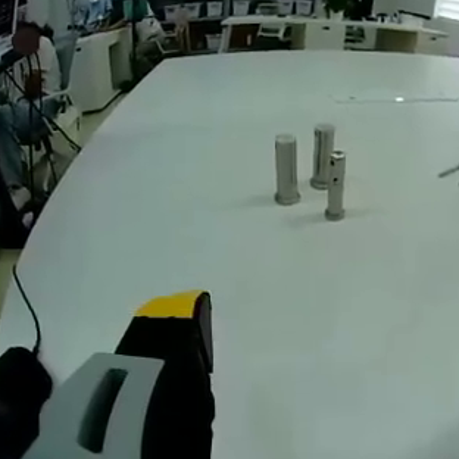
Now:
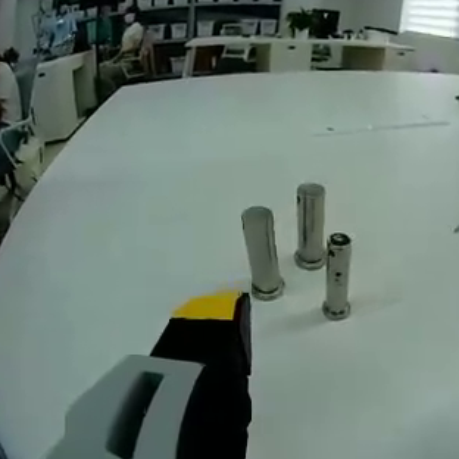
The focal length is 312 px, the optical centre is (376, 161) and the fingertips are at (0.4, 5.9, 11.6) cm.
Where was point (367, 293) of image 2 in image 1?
[361, 207]
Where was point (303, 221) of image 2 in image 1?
[318, 153]
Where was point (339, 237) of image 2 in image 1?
[338, 155]
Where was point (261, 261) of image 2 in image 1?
[285, 178]
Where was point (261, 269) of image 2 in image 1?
[284, 184]
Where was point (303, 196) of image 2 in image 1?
[319, 133]
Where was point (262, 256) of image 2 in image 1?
[286, 175]
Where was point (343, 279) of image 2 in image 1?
[339, 183]
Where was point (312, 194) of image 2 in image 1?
[326, 132]
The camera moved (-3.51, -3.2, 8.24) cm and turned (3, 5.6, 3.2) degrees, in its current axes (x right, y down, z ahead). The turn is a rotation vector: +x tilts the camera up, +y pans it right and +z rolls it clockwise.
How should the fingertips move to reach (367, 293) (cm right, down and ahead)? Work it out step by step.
In image 1: (361, 207)
Lens distortion: too large to triangulate
Depth by eye ≈ 20.9 cm
Right of the camera ≈ -0.7 cm
Down from the camera ≈ 9.5 cm
From the fingertips = (right, down, depth) - fingertips = (-0.7, 9.5, 20.9) - (0.4, 5.9, 11.6) = (-1.1, 3.6, 9.3) cm
Would closing now pinch that exact spot? no
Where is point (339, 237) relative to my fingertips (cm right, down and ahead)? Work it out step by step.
In image 1: (338, 155)
Lens distortion: small
With the camera's turn undone = (338, 155) rotated by (-3, -5.6, -3.2) degrees = (307, 174)
Parallax in y = 174 - 237 = -63 px
Pixels from centre = 174 - 161 = 13 px
Depth = (focal length · move down - pixels from centre · move ahead) / parallax = (312 · (-3.2) - 13 · 8.24) / (-63) = (-998.4 - 107.12) / (-63) = -1105.52 / (-63) = 17.5 cm
Right of the camera ≈ -2.2 cm
Down from the camera ≈ 4.4 cm
From the fingertips = (right, down, depth) - fingertips = (-2.2, 4.4, 17.5) - (0.4, 5.9, 11.6) = (-2.6, -1.5, 5.9) cm
Would closing now pinch that exact spot? no
